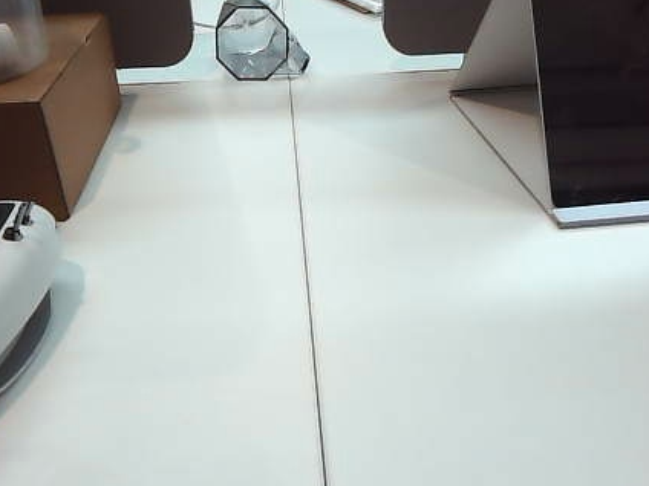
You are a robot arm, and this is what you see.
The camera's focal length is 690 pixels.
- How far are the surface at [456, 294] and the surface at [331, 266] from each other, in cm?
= 8.1
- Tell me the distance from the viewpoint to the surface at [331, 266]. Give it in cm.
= 44.7
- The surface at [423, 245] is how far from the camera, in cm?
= 46.8
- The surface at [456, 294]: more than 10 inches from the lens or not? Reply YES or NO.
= YES
